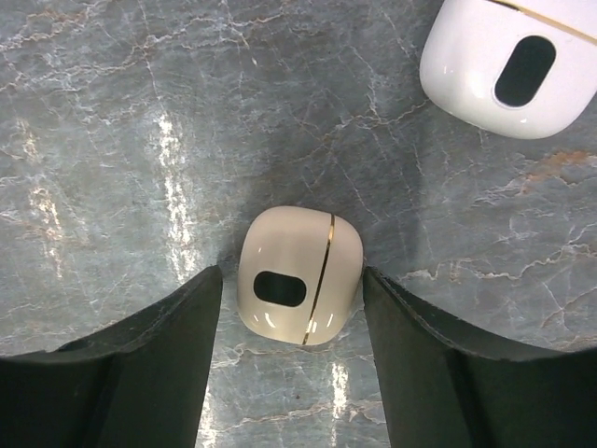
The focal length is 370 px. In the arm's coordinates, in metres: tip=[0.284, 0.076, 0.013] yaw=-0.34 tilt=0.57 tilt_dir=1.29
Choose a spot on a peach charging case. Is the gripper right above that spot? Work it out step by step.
Peach charging case: pixel (298, 275)
Where the gripper would land: (292, 275)
Error right in the picture ≈ 0.003 m
Error up in the picture ≈ 0.006 m
Picture right, in the arm's axes = (cos(yaw), sin(yaw)) = (cos(-0.34), sin(-0.34)) = (0.943, -0.333)
Picture up, in the arm's axes = (-sin(yaw), cos(yaw)) = (0.333, 0.943)
Move = error right * picture right + error up * picture up = 0.003 * (0.943, -0.333) + 0.006 * (0.333, 0.943) = (0.005, 0.005) m
Target = tip + move = (0.284, 0.076) + (0.005, 0.005) = (0.289, 0.081) m
Length of the move = sqrt(0.005^2 + 0.005^2) = 0.007 m
Lined up (within 0.02 m)? 0.007 < 0.02, so yes
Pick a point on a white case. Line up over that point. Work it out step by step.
White case: pixel (508, 61)
Where the gripper would land: (292, 275)
Error right in the picture ≈ 0.064 m
Error up in the picture ≈ 0.078 m
Picture right, in the arm's axes = (cos(yaw), sin(yaw)) = (cos(-0.34), sin(-0.34)) = (0.943, -0.333)
Picture up, in the arm's axes = (-sin(yaw), cos(yaw)) = (0.333, 0.943)
Move = error right * picture right + error up * picture up = 0.064 * (0.943, -0.333) + 0.078 * (0.333, 0.943) = (0.086, 0.052) m
Target = tip + move = (0.284, 0.076) + (0.086, 0.052) = (0.370, 0.128) m
Length of the move = sqrt(0.086^2 + 0.052^2) = 0.100 m
Lined up to begin with (within 0.02 m)? 0.100 >= 0.02, so no
